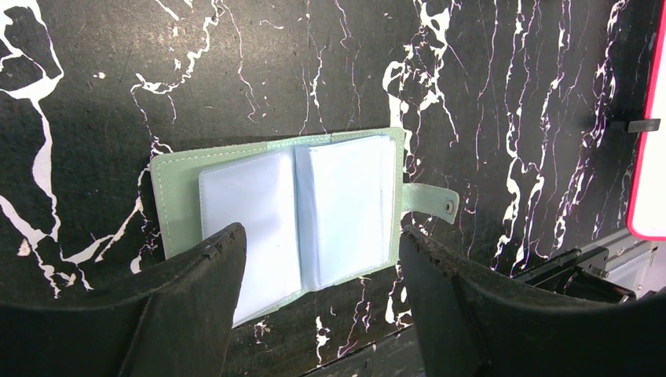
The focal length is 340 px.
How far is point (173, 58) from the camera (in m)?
0.158
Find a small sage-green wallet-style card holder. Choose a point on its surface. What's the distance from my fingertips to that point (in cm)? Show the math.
Where the fingertips would meet: at (321, 232), depth ≈ 14.9 cm
Small sage-green wallet-style card holder: at (315, 194), depth ≈ 20.1 cm
Forward = object depth - fingertip depth = 20.1 - 14.9 = 5.2 cm
Right of the fingertips ≈ -0.4 cm
Down from the fingertips ≈ -1.6 cm
Straight-line distance = sqrt(forward^2 + right^2 + down^2) = sqrt(5.2^2 + (-0.4)^2 + (-1.6)^2) = 5.5 cm
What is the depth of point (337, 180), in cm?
20.7
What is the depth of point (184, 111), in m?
0.166
